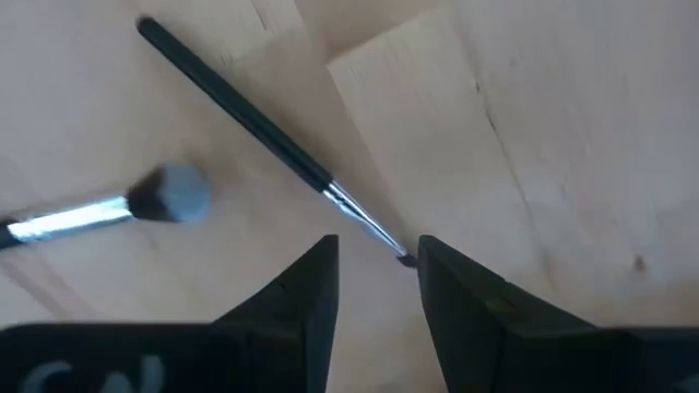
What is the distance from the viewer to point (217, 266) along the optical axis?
5.37 inches

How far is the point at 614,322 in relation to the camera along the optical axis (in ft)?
0.446

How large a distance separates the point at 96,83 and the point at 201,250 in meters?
0.067

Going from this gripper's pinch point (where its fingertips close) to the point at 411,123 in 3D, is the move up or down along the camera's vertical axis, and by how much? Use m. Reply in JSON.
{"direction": "up", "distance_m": 0.043}

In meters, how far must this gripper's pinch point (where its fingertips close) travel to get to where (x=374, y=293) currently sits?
0.033

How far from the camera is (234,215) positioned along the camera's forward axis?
0.129 meters

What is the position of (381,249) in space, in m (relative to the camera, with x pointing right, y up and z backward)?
(0.012, -0.019, -0.131)

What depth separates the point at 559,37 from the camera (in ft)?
0.351

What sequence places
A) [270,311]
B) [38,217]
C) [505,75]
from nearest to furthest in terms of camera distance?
[270,311], [505,75], [38,217]

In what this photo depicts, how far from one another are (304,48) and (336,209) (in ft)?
0.176

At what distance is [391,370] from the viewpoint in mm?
147

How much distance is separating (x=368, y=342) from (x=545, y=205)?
8.4 cm

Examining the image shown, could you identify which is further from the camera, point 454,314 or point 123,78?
point 123,78

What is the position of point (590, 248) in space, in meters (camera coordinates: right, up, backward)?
(0.087, -0.018, -0.127)

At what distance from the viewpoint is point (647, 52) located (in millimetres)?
107

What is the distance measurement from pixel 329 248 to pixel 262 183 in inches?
1.73

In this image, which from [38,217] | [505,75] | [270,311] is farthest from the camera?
[38,217]

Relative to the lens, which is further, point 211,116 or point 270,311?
point 211,116

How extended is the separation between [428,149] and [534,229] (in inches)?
1.91

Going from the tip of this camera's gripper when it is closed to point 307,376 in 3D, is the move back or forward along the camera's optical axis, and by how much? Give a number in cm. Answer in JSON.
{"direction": "back", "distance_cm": 4.7}

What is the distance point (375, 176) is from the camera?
12.2 cm

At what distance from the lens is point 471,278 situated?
77mm

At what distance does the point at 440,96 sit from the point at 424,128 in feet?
0.036

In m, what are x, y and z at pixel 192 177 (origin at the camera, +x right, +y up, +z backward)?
(-0.055, 0.007, -0.125)

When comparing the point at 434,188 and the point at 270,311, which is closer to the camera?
the point at 270,311

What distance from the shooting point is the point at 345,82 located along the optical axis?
0.113 m

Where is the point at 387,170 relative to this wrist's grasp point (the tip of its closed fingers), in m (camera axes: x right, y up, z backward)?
(0.002, 0.028, -0.012)
